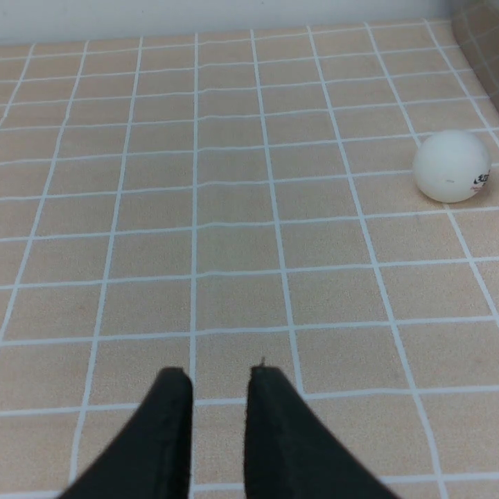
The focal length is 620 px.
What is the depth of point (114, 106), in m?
0.468
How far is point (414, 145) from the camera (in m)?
0.402
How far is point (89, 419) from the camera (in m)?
0.273
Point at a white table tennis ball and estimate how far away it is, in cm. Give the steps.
Position in the image: (450, 163)
Endpoints: (452, 129), (452, 202)
Span in the image = 202 - 129 = 73 px
Real span ≈ 4.0 cm
Distance = focal length * real span / span in the image = 620 * 4.0 / 73 = 34.0 cm
